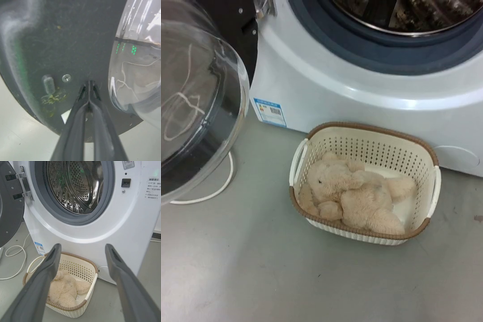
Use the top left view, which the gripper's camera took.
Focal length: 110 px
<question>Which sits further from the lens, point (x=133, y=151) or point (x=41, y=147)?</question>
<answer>Point (x=41, y=147) is deeper.</answer>
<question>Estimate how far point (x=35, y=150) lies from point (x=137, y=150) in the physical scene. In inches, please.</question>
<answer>Around 19.5 inches.</answer>
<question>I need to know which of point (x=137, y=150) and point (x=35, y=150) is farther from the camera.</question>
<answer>That's point (x=35, y=150).</answer>
